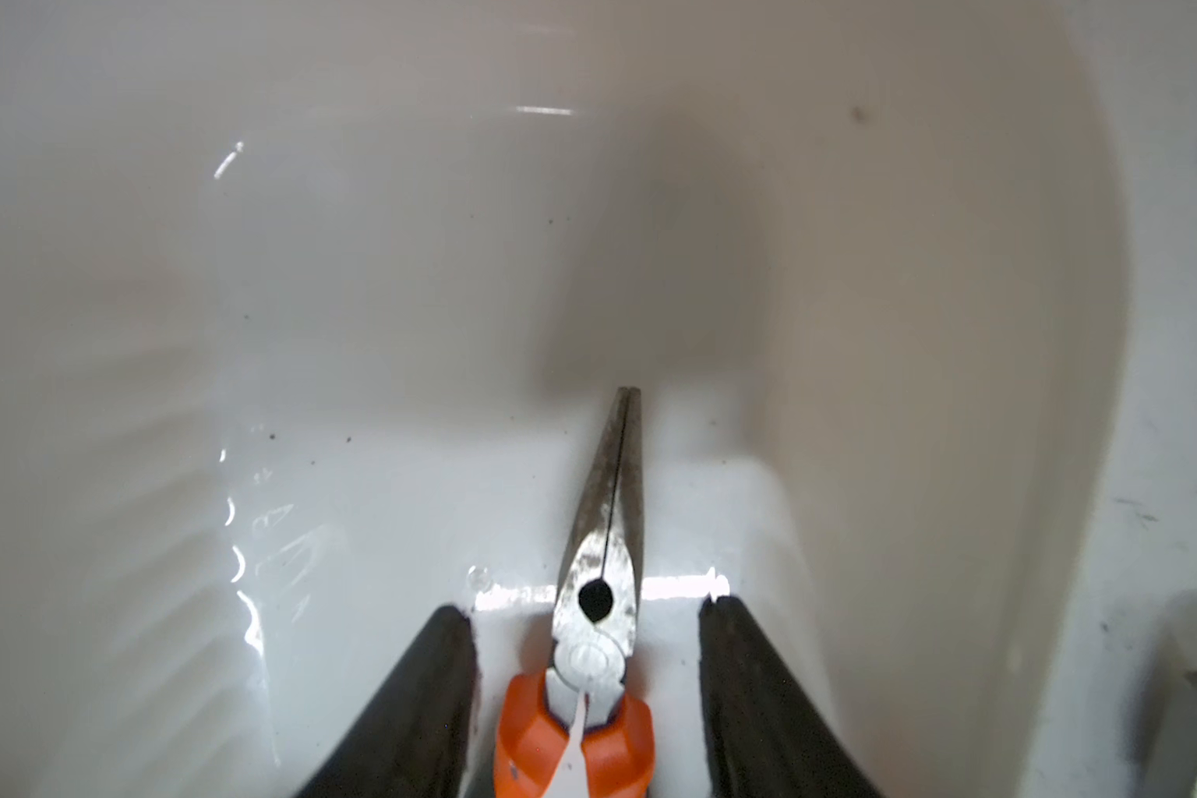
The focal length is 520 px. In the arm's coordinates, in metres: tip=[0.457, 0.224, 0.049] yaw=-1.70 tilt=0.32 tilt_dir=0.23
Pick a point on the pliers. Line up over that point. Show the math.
Pliers: pixel (599, 569)
Spot straight below the gripper: (585, 578)
Gap right in the picture ≈ 0.003 m
Gap up in the picture ≈ 0.002 m
Picture right, in the arm's axes = (cos(yaw), sin(yaw)) = (cos(-1.70), sin(-1.70)) = (-0.129, -0.992)
Picture up, in the arm's axes = (-sin(yaw), cos(yaw)) = (0.992, -0.129)
Move = gap right · picture right + gap up · picture up = 0.003 · (-0.129, -0.992) + 0.002 · (0.992, -0.129) = (0.002, -0.003) m
Goal = tip + move = (0.457, 0.224) + (0.002, -0.003) = (0.459, 0.221) m
Distance to move = √(0.002² + (-0.003)²) = 0.004 m
Already lined up (within 0.02 m)? 0.004 < 0.02, so yes
